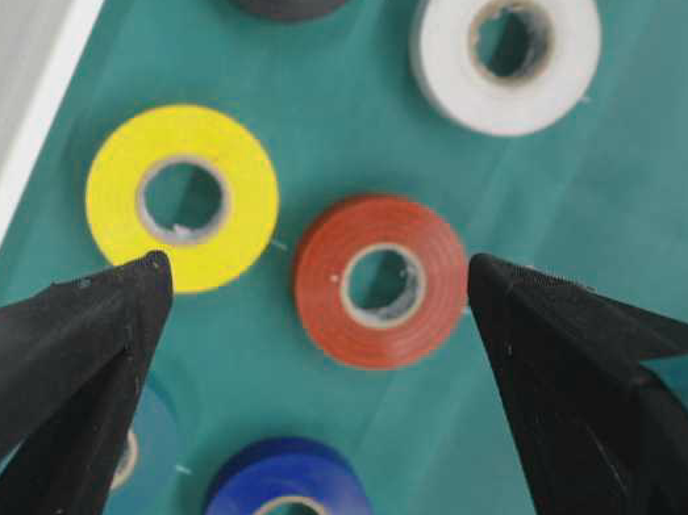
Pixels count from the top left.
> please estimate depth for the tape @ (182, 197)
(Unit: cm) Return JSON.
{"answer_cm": 35.0}
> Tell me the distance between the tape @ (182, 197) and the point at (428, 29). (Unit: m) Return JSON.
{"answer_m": 0.123}
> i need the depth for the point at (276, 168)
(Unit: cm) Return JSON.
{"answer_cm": 35.6}
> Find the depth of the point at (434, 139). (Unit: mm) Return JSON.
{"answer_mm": 367}
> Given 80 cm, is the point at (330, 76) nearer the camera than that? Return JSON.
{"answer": true}
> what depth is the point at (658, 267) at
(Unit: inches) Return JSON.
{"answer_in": 16.0}
